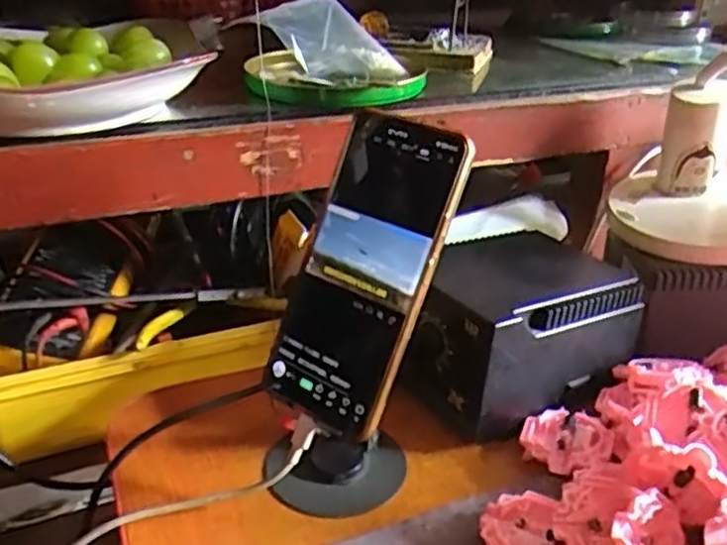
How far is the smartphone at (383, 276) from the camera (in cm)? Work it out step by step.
Edge pixels: (421, 122), (312, 419)
Physical size parallel to the image plane ~ 16.8 cm
Size in the image = sqrt((421 - 312)**2 + (419 - 122)**2) = 316 px
Focal length ~ 720 px
Depth = focal length * physical size / size in the image = 720 * 16.8 / 316 = 38.3 cm
